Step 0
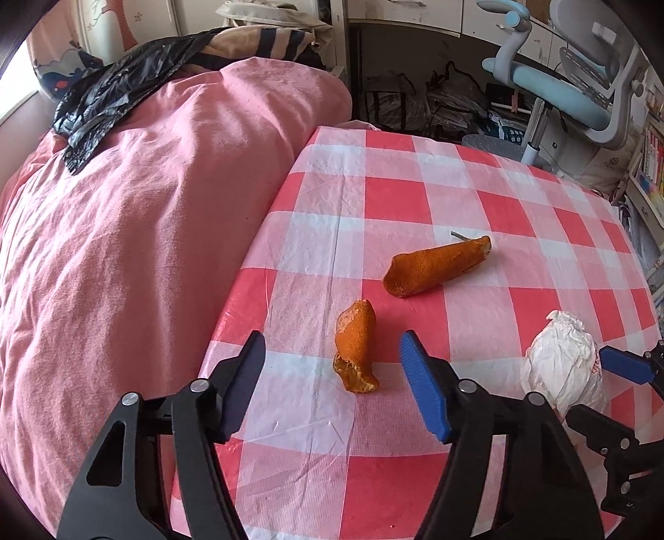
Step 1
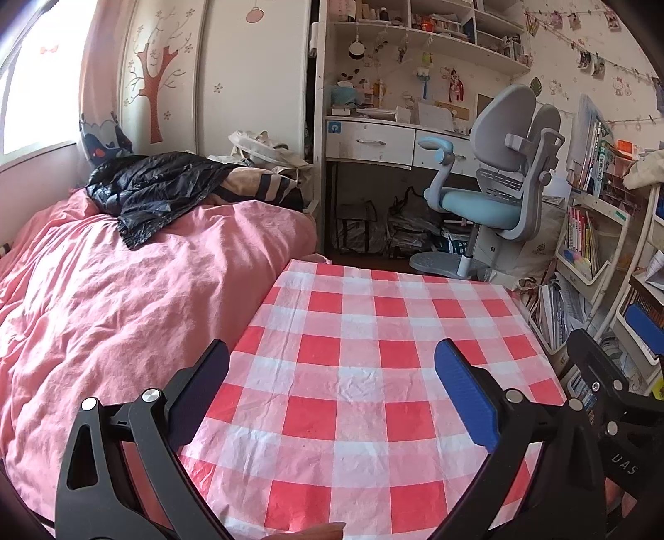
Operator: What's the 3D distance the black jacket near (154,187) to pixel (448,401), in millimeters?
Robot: 883mm
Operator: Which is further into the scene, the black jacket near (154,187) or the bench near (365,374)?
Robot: The black jacket
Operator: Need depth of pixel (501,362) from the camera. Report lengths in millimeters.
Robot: 312mm
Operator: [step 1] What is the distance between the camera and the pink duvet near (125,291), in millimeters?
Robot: 320mm
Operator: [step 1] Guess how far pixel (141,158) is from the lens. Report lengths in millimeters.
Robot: 836mm
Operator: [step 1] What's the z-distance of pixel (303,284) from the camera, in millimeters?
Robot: 477mm
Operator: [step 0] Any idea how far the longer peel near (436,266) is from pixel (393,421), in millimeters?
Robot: 95mm
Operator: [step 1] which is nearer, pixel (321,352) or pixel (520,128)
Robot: Pixel (321,352)
